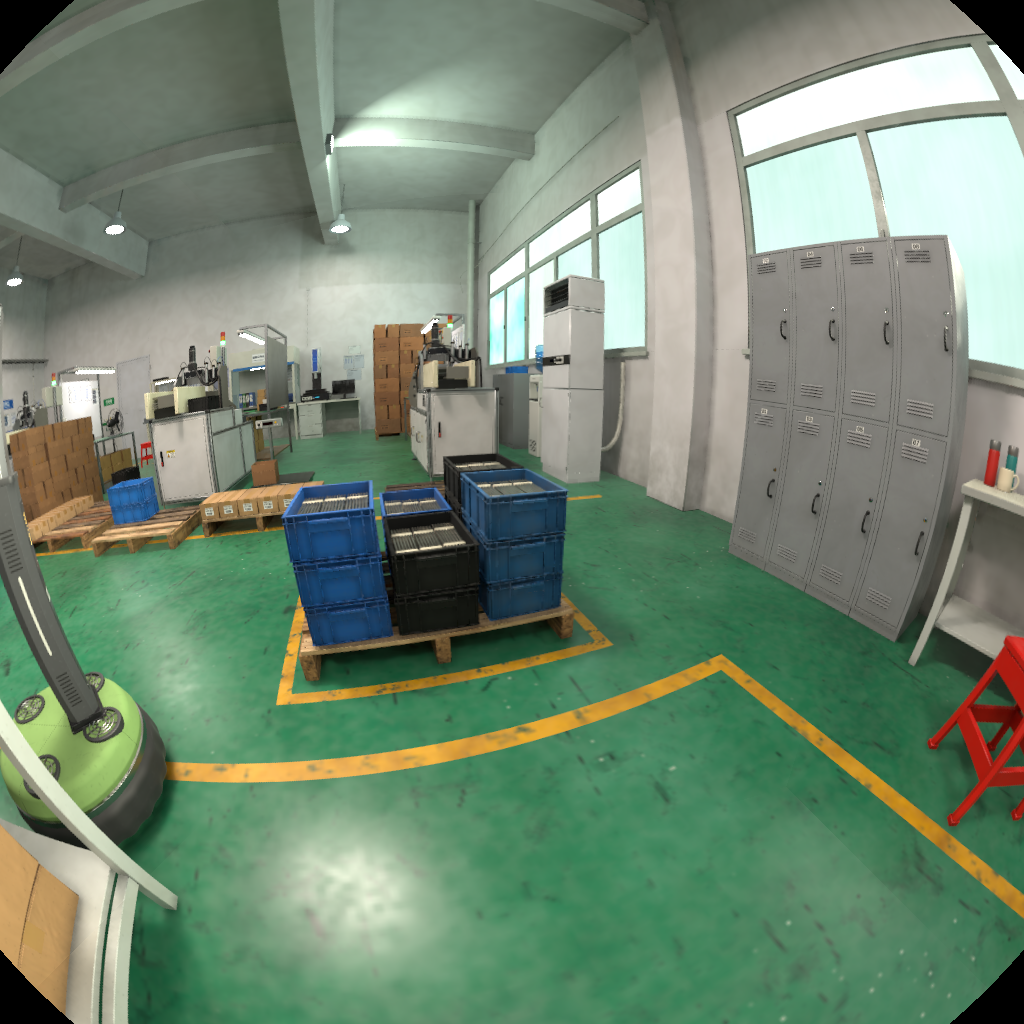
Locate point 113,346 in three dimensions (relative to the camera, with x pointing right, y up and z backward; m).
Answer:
(-9.605, 3.989, -5.794)

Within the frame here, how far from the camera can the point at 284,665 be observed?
125.2cm

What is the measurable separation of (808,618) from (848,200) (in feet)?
8.089

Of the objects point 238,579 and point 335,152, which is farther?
point 335,152

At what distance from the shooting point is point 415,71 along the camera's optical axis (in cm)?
285.9

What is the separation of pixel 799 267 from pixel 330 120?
238.01 inches

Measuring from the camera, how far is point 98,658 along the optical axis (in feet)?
3.321

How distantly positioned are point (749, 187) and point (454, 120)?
5016mm

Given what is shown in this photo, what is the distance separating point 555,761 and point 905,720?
1260 millimetres

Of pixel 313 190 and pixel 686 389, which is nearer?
pixel 686 389

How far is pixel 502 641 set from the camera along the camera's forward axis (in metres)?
1.488

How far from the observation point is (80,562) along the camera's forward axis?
1.776 metres

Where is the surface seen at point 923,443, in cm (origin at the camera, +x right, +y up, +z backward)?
(169.9, 28.3, -104.1)

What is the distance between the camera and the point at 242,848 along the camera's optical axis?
1.844ft

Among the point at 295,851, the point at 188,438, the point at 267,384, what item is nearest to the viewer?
the point at 295,851

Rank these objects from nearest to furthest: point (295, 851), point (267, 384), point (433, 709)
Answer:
point (295, 851)
point (433, 709)
point (267, 384)

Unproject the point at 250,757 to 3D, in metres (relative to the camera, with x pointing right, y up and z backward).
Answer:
(-0.742, -0.697, -0.836)

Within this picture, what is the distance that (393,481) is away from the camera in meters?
3.934

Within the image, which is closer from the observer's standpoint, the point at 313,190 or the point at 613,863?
the point at 613,863

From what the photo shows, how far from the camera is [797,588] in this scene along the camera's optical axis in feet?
5.823

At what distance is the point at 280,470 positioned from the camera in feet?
15.086

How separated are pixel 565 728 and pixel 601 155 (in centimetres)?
534.3

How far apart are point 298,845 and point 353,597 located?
0.760 m
